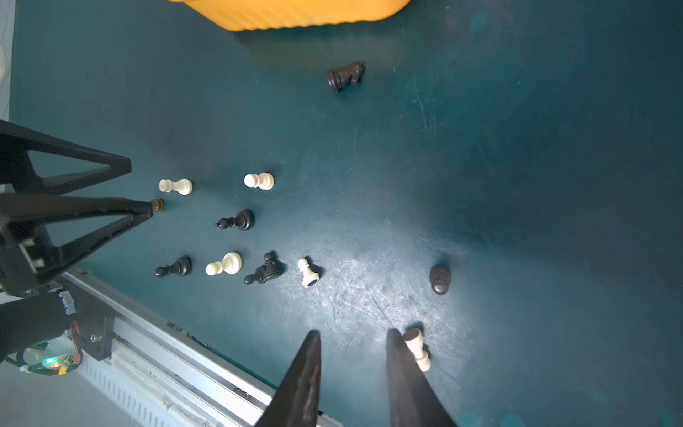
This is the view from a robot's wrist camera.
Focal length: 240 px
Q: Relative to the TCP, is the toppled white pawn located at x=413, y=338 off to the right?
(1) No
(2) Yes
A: 2
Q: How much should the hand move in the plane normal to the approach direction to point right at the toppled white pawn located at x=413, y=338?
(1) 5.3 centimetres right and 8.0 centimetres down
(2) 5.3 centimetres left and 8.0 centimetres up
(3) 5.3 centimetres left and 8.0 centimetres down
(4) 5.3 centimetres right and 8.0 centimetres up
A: 1
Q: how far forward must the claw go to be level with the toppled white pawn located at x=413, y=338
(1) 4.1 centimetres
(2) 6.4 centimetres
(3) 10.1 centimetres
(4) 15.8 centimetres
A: 2
